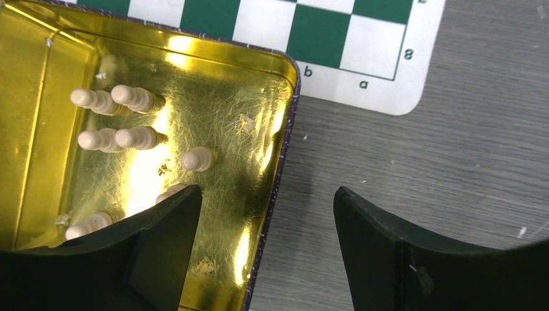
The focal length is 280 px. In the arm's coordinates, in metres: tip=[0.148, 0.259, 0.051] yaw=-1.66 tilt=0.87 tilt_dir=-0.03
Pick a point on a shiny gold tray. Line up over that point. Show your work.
Shiny gold tray: at (225, 83)
Spot straight below the gripper: (270, 185)
Error right in the image: about -0.030 m
Error up in the image: about 0.069 m
Image right, in the arm's axes = (cos(yaw), sin(yaw)) = (cos(-1.66), sin(-1.66)) = (-0.089, -0.996)
Image up, in the arm's axes = (-sin(yaw), cos(yaw)) = (0.996, -0.089)
Move = error right * image right + error up * image up = -0.030 * (-0.089, -0.996) + 0.069 * (0.996, -0.089) = (0.071, 0.024) m
Goal = tip + move = (0.148, 0.259) + (0.071, 0.024) = (0.219, 0.283) m
Distance to move = sqrt(0.071^2 + 0.024^2) = 0.075 m
Lined up before moving (within 0.02 m)? 0.075 >= 0.02, so no
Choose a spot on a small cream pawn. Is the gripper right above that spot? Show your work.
Small cream pawn: at (197, 159)
Spot straight below the gripper: (270, 185)
Error right in the image: about -0.042 m
Error up in the image: about 0.017 m
Image right, in the arm's axes = (cos(yaw), sin(yaw)) = (cos(-1.66), sin(-1.66)) = (-0.089, -0.996)
Image up, in the arm's axes = (-sin(yaw), cos(yaw)) = (0.996, -0.089)
Move = error right * image right + error up * image up = -0.042 * (-0.089, -0.996) + 0.017 * (0.996, -0.089) = (0.021, 0.040) m
Goal = tip + move = (0.148, 0.259) + (0.021, 0.040) = (0.169, 0.299) m
Distance to move = sqrt(0.021^2 + 0.040^2) = 0.045 m
Lined up (within 0.02 m)? 0.045 >= 0.02, so no
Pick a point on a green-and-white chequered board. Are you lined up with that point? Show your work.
Green-and-white chequered board: at (359, 42)
Spot straight below the gripper: (270, 185)
Error right in the image: about 0.059 m
Error up in the image: about 0.095 m
Image right, in the arm's axes = (cos(yaw), sin(yaw)) = (cos(-1.66), sin(-1.66)) = (-0.089, -0.996)
Image up, in the arm's axes = (-sin(yaw), cos(yaw)) = (0.996, -0.089)
Move = error right * image right + error up * image up = 0.059 * (-0.089, -0.996) + 0.095 * (0.996, -0.089) = (0.089, -0.067) m
Goal = tip + move = (0.148, 0.259) + (0.089, -0.067) = (0.237, 0.192) m
Distance to move = sqrt(0.089^2 + (-0.067)^2) = 0.111 m
Lined up (within 0.02 m)? 0.111 >= 0.02, so no
